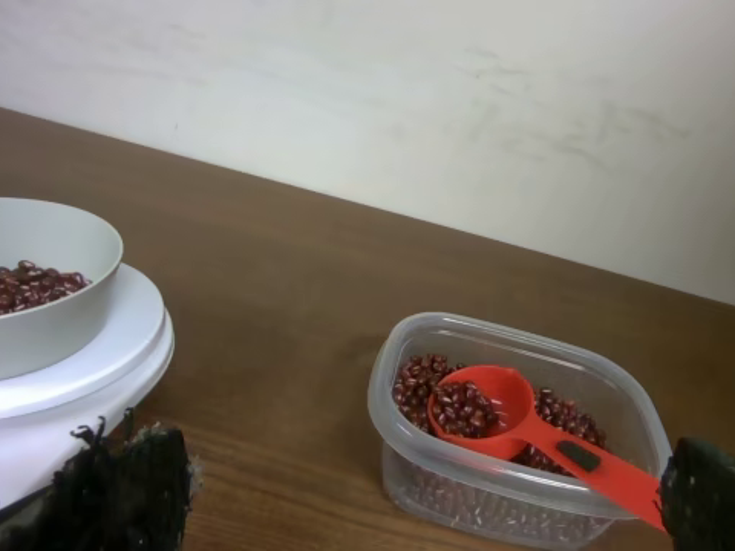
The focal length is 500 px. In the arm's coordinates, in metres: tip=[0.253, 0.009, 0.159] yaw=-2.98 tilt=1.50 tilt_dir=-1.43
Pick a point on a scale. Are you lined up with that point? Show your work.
Scale: pixel (14, 415)
Going straight down, the gripper lands: below the picture
Offset right in the picture ≈ -0.172 m
Offset up in the picture ≈ 0.106 m
Picture right, in the arm's axes = (cos(yaw), sin(yaw)) = (cos(-2.98), sin(-2.98)) = (-0.987, -0.161)
Picture up, in the arm's axes = (-sin(yaw), cos(yaw)) = (0.161, -0.987)
Move = offset right × picture right + offset up × picture up = -0.172 × (-0.987, -0.161) + 0.106 × (0.161, -0.987) = (0.187, -0.077) m
New position = tip + move = (0.253, 0.009) + (0.187, -0.077) = (0.440, -0.068) m
Length of the move = √(0.187² + (-0.077)²) = 0.202 m
Lined up (within 0.02 m)? 0.202 ≥ 0.02, so no
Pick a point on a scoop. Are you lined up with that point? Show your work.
Scoop: pixel (613, 476)
Going straight down, the gripper lands: below the picture
Offset right in the picture ≈ 0.103 m
Offset up in the picture ≈ 0.085 m
Picture right, in the arm's axes = (cos(yaw), sin(yaw)) = (cos(-2.98), sin(-2.98)) = (-0.987, -0.161)
Picture up, in the arm's axes = (-sin(yaw), cos(yaw)) = (0.161, -0.987)
Move = offset right × picture right + offset up × picture up = 0.103 × (-0.987, -0.161) + 0.085 × (0.161, -0.987) = (-0.088, -0.100) m
New position = tip + move = (0.253, 0.009) + (-0.088, -0.100) = (0.165, -0.091) m
Length of the move = √((-0.088)² + (-0.100)²) = 0.133 m
Lined up (within 0.02 m)? 0.133 ≥ 0.02, so no
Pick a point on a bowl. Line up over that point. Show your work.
Bowl: pixel (3, 230)
Going straight down, the gripper lands: below the picture
Offset right in the picture ≈ -0.238 m
Offset up in the picture ≈ 0.200 m
Picture right, in the arm's axes = (cos(yaw), sin(yaw)) = (cos(-2.98), sin(-2.98)) = (-0.987, -0.161)
Picture up, in the arm's axes = (-sin(yaw), cos(yaw)) = (0.161, -0.987)
Move = offset right × picture right + offset up × picture up = -0.238 × (-0.987, -0.161) + 0.200 × (0.161, -0.987) = (0.267, -0.159) m
New position = tip + move = (0.253, 0.009) + (0.267, -0.159) = (0.520, -0.150) m
Length of the move = √(0.267² + (-0.159)²) = 0.311 m
Lined up before moving (within 0.02 m)? 0.311 ≥ 0.02, so no
